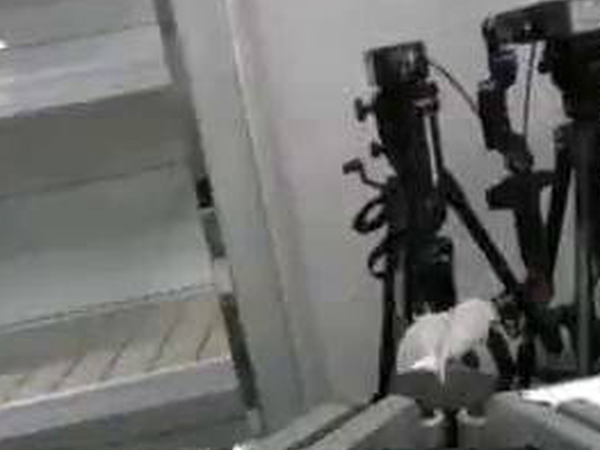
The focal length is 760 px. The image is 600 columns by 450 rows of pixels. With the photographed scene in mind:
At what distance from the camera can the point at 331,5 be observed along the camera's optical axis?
1.44 metres

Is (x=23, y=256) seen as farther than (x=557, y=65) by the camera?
Yes

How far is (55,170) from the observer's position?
128.9 centimetres

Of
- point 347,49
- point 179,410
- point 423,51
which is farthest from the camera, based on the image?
point 347,49

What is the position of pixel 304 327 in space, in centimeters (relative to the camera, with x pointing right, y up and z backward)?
(1.5, -20.0, -149.2)

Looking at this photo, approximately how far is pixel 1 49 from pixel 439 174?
79.7 centimetres

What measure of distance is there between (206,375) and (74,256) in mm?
490

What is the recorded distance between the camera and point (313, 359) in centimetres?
149.2

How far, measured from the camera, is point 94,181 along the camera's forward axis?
1.29 m

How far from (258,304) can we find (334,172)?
0.32m

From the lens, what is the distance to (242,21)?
143.0 cm

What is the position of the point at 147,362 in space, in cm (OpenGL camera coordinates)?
(-19.1, -17.6, -101.5)

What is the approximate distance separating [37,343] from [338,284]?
0.55 metres

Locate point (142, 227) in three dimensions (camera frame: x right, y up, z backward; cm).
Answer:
(-25.0, -0.4, -129.8)

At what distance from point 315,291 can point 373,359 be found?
0.593 ft

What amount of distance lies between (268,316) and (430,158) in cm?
52.5

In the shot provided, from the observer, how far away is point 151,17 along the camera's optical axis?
1.30 metres

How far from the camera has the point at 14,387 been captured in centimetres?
103.4

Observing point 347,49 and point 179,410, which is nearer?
point 179,410

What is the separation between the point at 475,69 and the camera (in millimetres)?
1464

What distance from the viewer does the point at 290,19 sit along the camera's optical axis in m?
1.44

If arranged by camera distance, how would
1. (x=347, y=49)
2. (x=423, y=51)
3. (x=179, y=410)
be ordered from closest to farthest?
1. (x=423, y=51)
2. (x=179, y=410)
3. (x=347, y=49)
